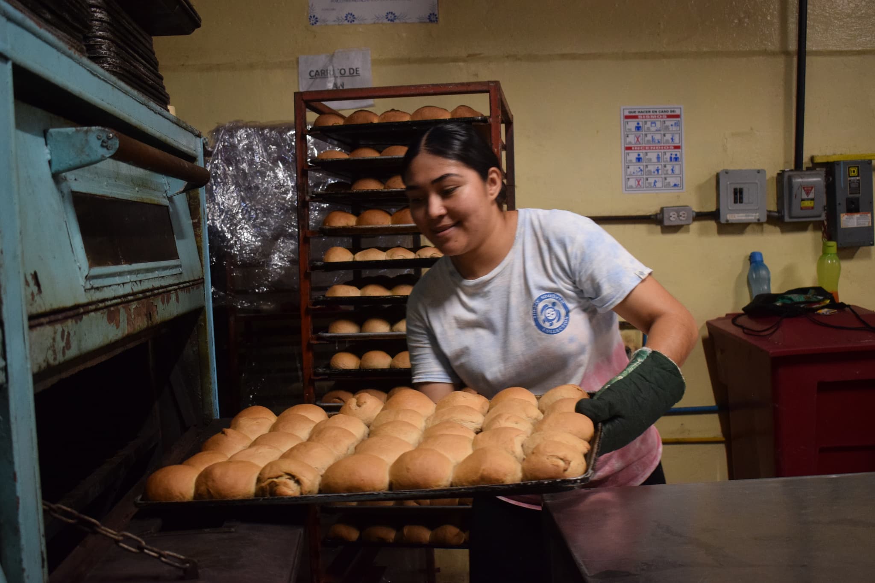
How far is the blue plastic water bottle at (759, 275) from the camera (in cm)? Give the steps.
Endpoints: (753, 251), (753, 299)
True size ≈ 26.3 cm
Size in pixels = 299 - 251 = 48 px
Focal length ≈ 590 px
Depth = focal length × true size / size in pixels = 590 × 26.3 / 48 = 323.3 cm
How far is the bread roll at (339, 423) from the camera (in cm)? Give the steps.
Endpoints: (312, 428), (368, 429)
True size ≈ 13.1 cm
Size in pixels = √((368 - 312)² + (429 - 428)²) = 56 px
Depth = focal length × true size / size in pixels = 590 × 13.1 / 56 = 138.0 cm
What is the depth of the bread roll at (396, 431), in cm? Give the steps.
Endpoints: (370, 428), (420, 440)
True size ≈ 11.3 cm
Size in pixels = √((420 - 370)² + (440 - 428)²) = 51 px
Depth = focal length × true size / size in pixels = 590 × 11.3 / 51 = 130.7 cm
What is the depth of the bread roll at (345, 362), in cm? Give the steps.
Endpoints: (329, 360), (360, 360)
True size ≈ 13.7 cm
Size in pixels = 360 - 329 = 31 px
Depth = focal length × true size / size in pixels = 590 × 13.7 / 31 = 260.7 cm
